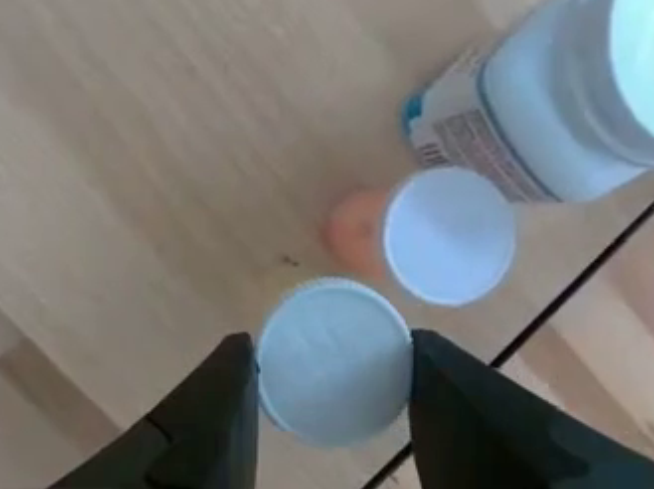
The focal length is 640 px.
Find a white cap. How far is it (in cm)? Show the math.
Position in the image: (448, 235)
Edge pixels: (448, 167), (448, 305)
Size in pixels = 305 - 167 = 138 px
Physical size ≈ 2.5 cm
Distance from the camera = focal length * physical size / size in pixels = 640 * 2.5 / 138 = 11.6 cm
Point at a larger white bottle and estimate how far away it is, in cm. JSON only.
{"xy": [621, 60], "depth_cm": 9.8}
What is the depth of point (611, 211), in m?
0.193
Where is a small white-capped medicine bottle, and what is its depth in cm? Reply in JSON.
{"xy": [327, 358], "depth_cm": 9.9}
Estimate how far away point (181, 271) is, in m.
0.175
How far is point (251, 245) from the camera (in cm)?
17.7
